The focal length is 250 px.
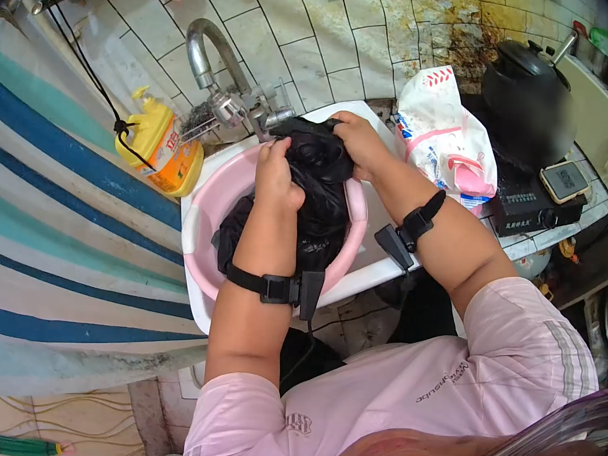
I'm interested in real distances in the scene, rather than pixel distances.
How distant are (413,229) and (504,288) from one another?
0.150m

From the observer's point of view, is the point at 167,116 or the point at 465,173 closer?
the point at 465,173

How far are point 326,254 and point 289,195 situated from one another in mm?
141

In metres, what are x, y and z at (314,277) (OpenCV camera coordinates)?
(0.014, 0.066, 0.331)

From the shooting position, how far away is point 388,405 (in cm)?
20.7

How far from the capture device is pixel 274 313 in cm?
31.3

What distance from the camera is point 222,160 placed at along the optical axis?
56.1cm

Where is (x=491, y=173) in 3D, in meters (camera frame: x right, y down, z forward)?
(0.321, -0.100, 0.342)

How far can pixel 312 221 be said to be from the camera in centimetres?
42.3

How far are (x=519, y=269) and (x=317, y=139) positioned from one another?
753mm

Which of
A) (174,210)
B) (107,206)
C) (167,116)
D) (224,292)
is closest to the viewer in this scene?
(224,292)

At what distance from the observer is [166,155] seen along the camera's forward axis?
0.441 m

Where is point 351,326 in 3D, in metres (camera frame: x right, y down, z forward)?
(0.224, 0.464, 1.120)

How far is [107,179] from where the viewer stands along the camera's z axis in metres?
0.342

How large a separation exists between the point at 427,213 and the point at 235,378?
0.321 m

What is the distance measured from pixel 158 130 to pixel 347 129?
35.5cm

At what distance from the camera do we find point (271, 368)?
12.08 inches

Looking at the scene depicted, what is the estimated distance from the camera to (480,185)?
1.031ft

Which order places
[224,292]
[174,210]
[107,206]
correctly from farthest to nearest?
[174,210], [107,206], [224,292]

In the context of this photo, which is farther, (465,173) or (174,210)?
(174,210)

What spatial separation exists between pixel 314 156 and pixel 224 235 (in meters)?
0.247

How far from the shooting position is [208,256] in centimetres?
47.8
